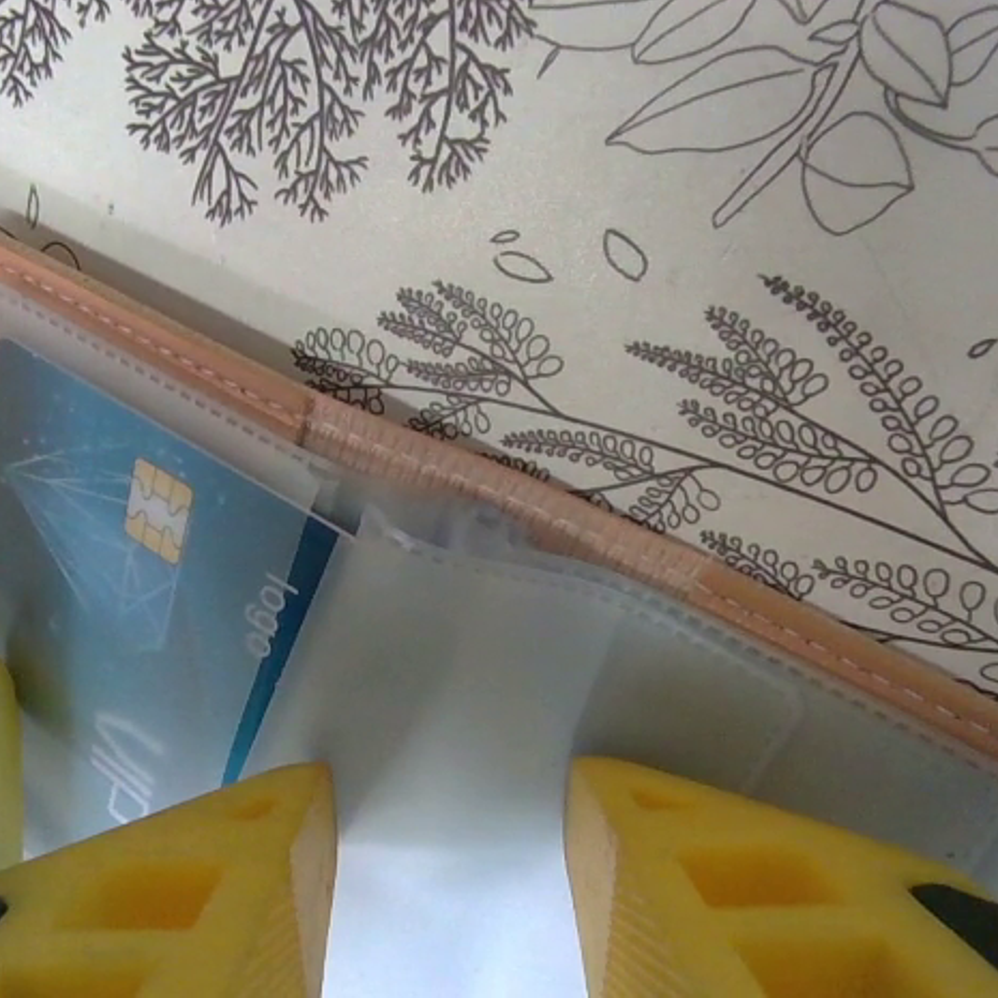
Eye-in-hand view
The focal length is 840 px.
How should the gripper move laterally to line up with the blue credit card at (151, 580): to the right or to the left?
Left.
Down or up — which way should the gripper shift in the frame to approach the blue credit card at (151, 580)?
Up.
